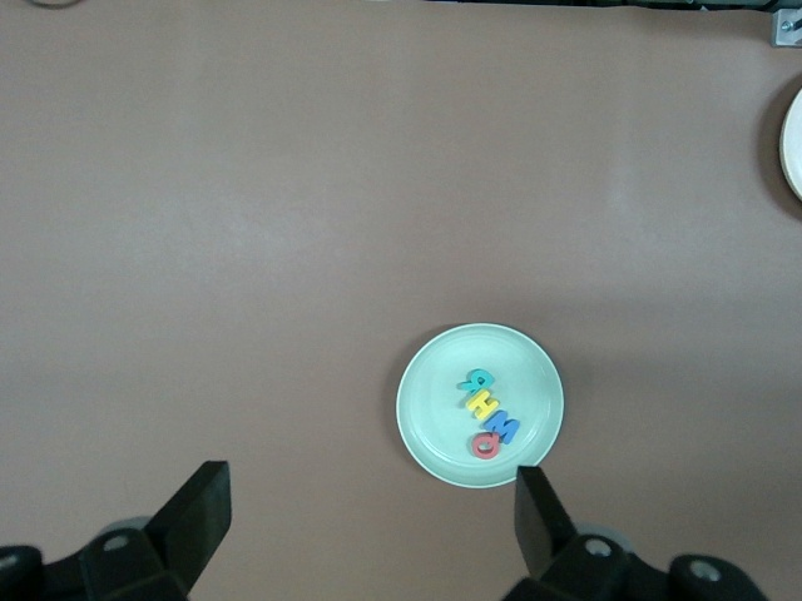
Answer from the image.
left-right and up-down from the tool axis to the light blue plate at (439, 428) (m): right by 0.052 and down by 0.126
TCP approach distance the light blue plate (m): 0.423
